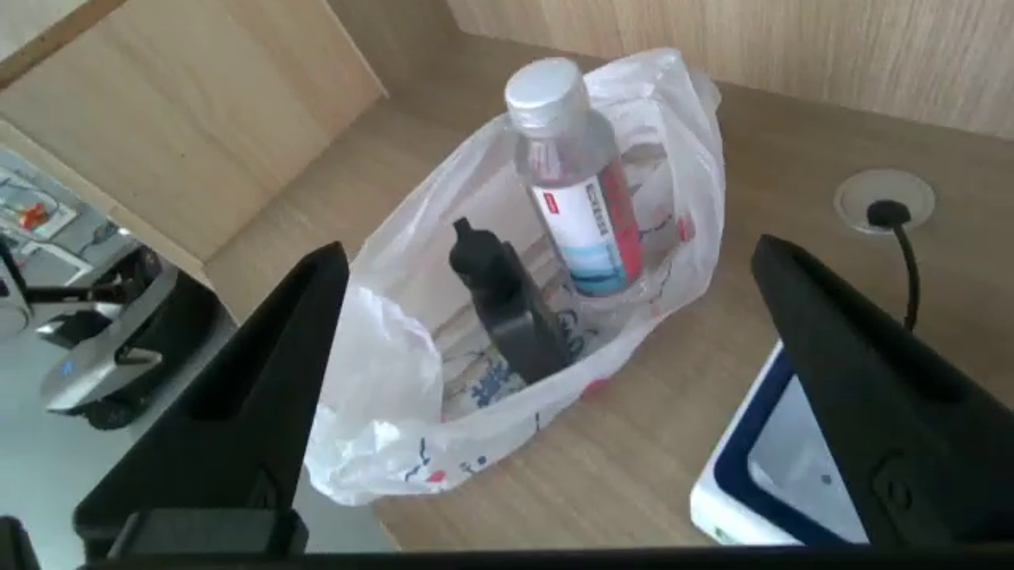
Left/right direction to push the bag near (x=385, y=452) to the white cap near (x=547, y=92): right.
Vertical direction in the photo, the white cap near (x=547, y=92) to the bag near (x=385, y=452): down.
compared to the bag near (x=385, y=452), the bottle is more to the right in this shot.
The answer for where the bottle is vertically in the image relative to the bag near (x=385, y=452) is up.
